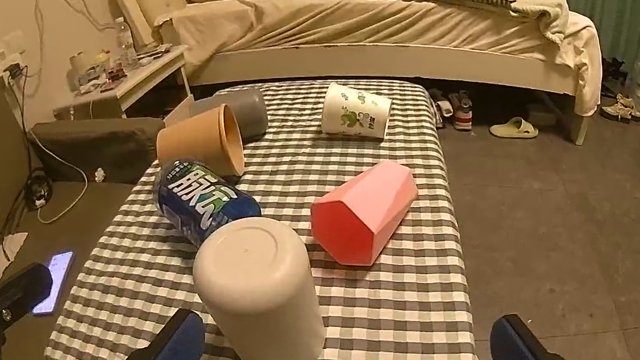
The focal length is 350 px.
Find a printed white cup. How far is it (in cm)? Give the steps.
Position in the image: (355, 113)
Edges: (323, 107), (388, 121)
Size in pixels = √((388 − 323)² + (121 − 107)²) = 66 px
Real size ≈ 8.1 cm
Distance from the camera = focal length × real size ÷ size in pixels = 350 × 8.1 ÷ 66 = 43.0 cm
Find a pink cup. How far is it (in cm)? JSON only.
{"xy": [364, 214], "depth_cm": 25.6}
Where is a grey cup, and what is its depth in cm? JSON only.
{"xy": [238, 113], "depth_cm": 41.7}
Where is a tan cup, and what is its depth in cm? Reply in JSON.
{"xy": [202, 144], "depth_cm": 33.8}
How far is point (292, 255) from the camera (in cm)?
17.9
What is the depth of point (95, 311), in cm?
25.4
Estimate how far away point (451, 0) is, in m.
1.05
